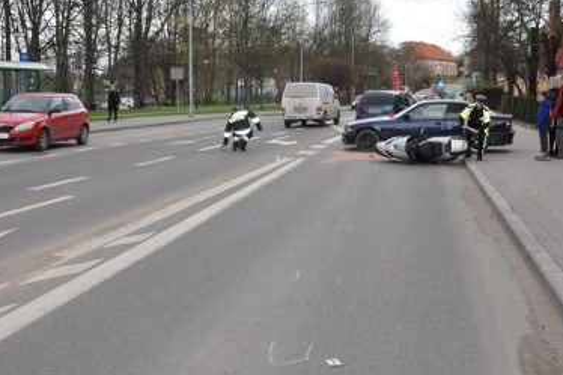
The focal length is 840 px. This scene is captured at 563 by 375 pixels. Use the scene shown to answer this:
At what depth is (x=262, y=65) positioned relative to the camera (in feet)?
222

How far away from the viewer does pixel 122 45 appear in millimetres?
61107

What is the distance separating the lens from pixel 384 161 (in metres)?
19.7

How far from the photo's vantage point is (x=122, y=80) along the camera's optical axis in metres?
64.9

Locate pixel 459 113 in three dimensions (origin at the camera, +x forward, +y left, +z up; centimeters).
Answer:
(2105, -450, 186)

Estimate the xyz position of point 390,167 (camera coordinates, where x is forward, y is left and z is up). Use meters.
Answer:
(18.17, -2.36, 0.43)

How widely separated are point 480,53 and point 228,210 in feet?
121

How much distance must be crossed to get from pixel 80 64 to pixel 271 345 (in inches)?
1906

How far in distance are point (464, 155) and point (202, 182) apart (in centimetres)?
745

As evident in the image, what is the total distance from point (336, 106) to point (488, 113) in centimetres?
2068

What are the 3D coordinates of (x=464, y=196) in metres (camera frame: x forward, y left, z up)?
(13.34, -2.91, -0.14)

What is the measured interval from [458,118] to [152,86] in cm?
5618

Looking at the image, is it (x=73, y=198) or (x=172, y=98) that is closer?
(x=73, y=198)

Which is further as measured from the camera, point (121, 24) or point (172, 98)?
point (172, 98)

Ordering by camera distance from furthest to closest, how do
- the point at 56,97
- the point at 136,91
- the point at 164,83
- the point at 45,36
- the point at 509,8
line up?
1. the point at 164,83
2. the point at 136,91
3. the point at 45,36
4. the point at 509,8
5. the point at 56,97

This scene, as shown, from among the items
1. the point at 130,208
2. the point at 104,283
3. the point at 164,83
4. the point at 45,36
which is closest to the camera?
the point at 104,283

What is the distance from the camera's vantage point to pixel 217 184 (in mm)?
14528

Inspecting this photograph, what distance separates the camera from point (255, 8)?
6875cm

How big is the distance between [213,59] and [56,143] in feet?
146

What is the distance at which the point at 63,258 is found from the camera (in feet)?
26.0

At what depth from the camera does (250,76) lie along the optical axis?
6830 centimetres

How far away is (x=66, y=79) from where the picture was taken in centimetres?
5315
